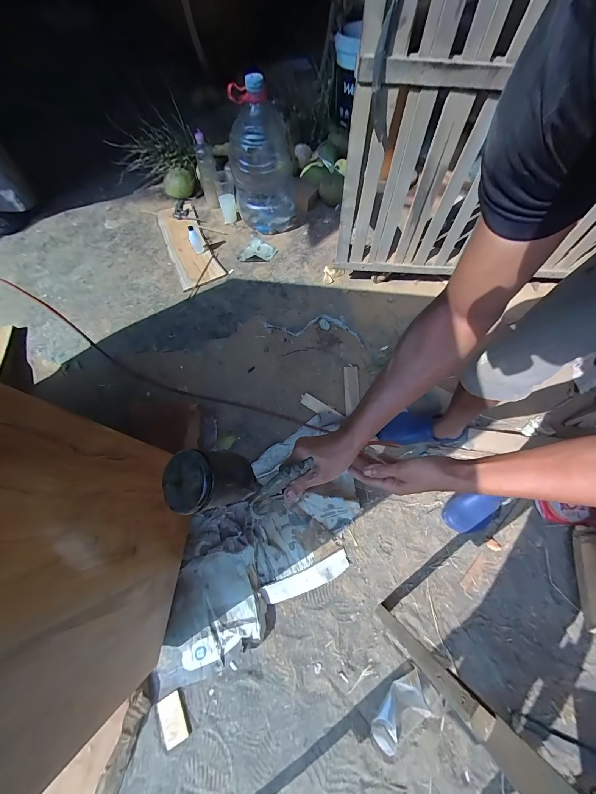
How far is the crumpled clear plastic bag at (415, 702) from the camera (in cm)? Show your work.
Edge pixels: (373, 742), (435, 690)
Actual size ~ 19.5 cm
Size in pixels = sqrt((435 - 373)**2 + (742 - 690)**2) = 81 px
Focal length ~ 290 px
Distance = focal length * actual size / size in pixels = 290 * 19.5 / 81 = 69.8 cm
